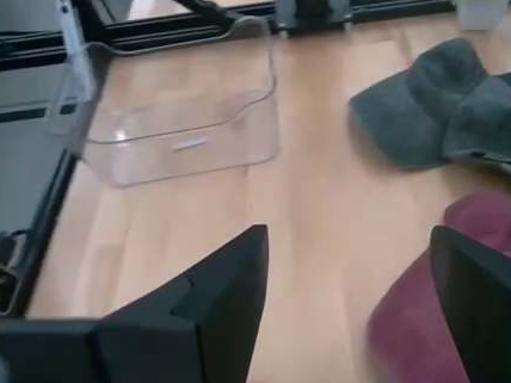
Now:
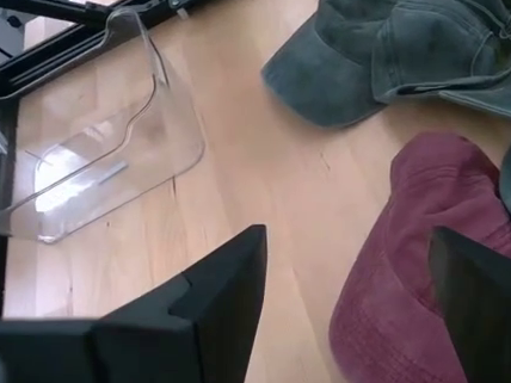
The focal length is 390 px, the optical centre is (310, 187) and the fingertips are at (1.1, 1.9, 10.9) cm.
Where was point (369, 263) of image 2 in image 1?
[414, 284]
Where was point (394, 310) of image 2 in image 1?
[432, 324]
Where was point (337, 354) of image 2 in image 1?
[367, 351]
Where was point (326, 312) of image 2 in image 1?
[363, 315]
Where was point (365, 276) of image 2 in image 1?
[409, 293]
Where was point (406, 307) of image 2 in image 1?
[439, 321]
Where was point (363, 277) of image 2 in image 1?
[406, 294]
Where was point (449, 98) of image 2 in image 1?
[508, 171]
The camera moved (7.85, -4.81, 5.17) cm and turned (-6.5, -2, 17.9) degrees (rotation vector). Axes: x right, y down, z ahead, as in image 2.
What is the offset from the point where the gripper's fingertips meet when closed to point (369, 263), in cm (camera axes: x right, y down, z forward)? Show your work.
In image 1: (414, 284)
Lens distortion: small
Corrected for the turn = (414, 284) rotated by (6.5, 2, -17.9) degrees = (445, 201)
Disparity in x = 445 - 369 = 76 px
Pixels from centre = 445 - 310 = 135 px
Depth = (focal length · move right - pixels from centre · move ahead) / disparity = (390 · 7.85 - 135 · 5.17) / 76 = (3061.5 - 697.95) / 76 = 2363.55 / 76 = 31.1 cm
Right of the camera = (x - centre x) · depth / focal length = (369 - 310) · 31.1 / 390 = 4.7 cm
Down from the camera = (y - centre y) · depth / focal length = (263 - 187) · 31.1 / 390 = 6.1 cm
From the fingertips = (right, down, depth) - fingertips = (4.7, 6.1, 31.1) - (1.1, 1.9, 10.9) = (3.6, 4.2, 20.2) cm
Between the fingers? no
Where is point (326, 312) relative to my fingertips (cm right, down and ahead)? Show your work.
In image 1: (363, 315)
Lens distortion: small
Corrected for the turn = (363, 315) rotated by (6.5, 2, -17.9) degrees = (404, 245)
Disparity in x = 404 - 326 = 78 px
Pixels from centre = 404 - 310 = 94 px
Depth = (focal length · move right - pixels from centre · move ahead) / disparity = (390 · 7.85 - 94 · 5.17) / 78 = (3061.5 - 485.98) / 78 = 2575.52 / 78 = 33.0 cm
Right of the camera = (x - centre x) · depth / focal length = (326 - 310) · 33.0 / 390 = 1.4 cm
Down from the camera = (y - centre y) · depth / focal length = (312 - 187) · 33.0 / 390 = 10.6 cm
From the fingertips = (right, down, depth) - fingertips = (1.4, 10.6, 33.0) - (1.1, 1.9, 10.9) = (0.3, 8.7, 22.1) cm
Between the fingers? no
